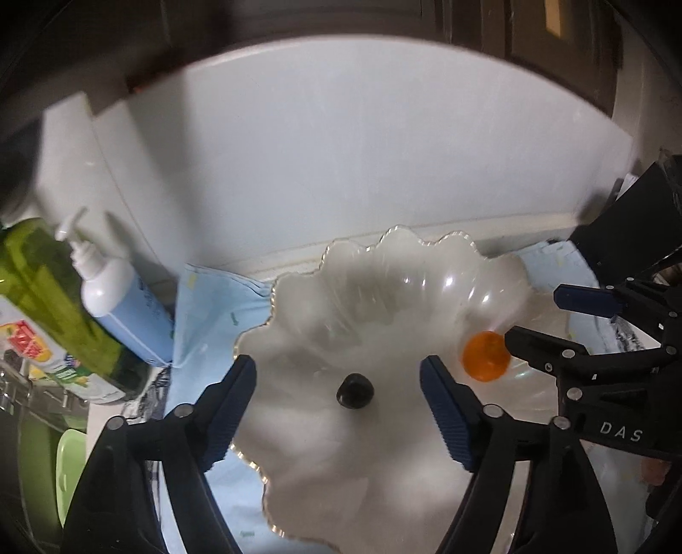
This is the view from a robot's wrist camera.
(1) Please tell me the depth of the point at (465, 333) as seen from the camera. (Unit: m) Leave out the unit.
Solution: 0.23
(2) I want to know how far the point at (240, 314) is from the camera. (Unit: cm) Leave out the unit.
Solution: 26
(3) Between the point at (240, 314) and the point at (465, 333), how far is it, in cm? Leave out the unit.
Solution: 22
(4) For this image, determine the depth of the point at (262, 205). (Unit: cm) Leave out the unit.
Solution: 21
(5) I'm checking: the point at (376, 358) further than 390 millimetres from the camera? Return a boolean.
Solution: False
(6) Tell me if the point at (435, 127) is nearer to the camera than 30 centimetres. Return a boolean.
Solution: True
